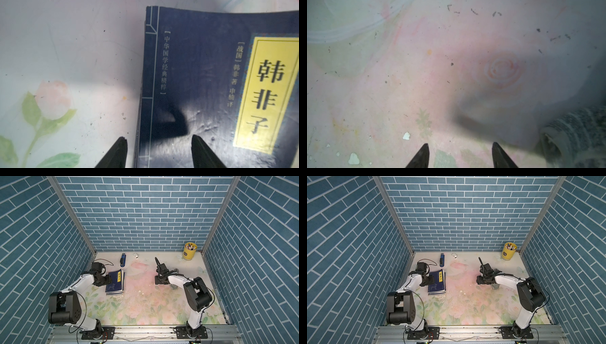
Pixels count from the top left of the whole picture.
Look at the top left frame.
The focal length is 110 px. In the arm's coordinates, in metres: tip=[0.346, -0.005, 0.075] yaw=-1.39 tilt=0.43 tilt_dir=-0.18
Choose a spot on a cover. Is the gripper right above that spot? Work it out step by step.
Cover: pixel (211, 79)
Spot straight below the gripper: (157, 130)
Gap right in the picture: about 0.048 m
Gap up in the picture: about 0.044 m
Picture right, in the arm's axes = (cos(yaw), sin(yaw)) = (cos(-1.39), sin(-1.39)) = (0.180, -0.984)
Picture up, in the arm's axes = (-sin(yaw), cos(yaw)) = (0.984, 0.180)
Move = gap right * picture right + gap up * picture up = 0.048 * (0.180, -0.984) + 0.044 * (0.984, 0.180) = (0.052, -0.039) m
New position = tip + move = (0.346, -0.005) + (0.052, -0.039) = (0.398, -0.044) m
Length of the move = sqrt(0.052^2 + (-0.039)^2) = 0.065 m
Lined up (within 0.02 m)? 0.065 >= 0.02, so no
